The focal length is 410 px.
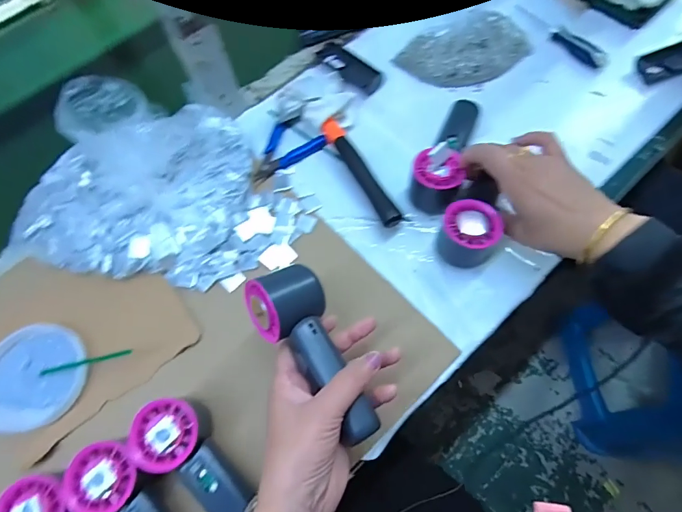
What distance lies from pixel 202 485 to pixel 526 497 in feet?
3.043

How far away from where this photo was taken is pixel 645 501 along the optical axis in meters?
0.970

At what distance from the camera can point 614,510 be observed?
952 mm

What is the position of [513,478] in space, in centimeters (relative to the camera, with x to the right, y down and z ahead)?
(42.4, 54.7, 99.9)

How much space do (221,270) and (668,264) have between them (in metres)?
0.414

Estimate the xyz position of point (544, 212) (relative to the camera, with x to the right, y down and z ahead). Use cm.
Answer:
(19.3, -4.2, 38.5)

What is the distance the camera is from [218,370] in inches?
16.54

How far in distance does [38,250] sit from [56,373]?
0.485 feet

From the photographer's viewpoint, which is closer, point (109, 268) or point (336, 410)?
point (336, 410)

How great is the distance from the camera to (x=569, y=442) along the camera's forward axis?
1019 mm

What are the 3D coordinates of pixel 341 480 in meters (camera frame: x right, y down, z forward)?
(0.000, 0.168, 0.305)

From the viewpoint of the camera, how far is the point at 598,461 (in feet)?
3.284

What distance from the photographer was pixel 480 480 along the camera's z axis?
996 millimetres

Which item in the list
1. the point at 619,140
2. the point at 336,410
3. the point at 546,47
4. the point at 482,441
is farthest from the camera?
the point at 482,441

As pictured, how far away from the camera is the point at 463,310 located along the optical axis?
42.9 cm

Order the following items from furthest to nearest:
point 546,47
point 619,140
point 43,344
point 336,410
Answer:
1. point 546,47
2. point 619,140
3. point 43,344
4. point 336,410

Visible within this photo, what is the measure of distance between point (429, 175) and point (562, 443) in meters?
0.927

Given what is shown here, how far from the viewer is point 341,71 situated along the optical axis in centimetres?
55.2

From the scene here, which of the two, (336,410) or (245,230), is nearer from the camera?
(336,410)

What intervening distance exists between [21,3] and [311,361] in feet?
2.614

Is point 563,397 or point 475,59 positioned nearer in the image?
point 475,59

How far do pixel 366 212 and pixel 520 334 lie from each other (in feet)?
2.563

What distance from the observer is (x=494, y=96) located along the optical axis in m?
0.537
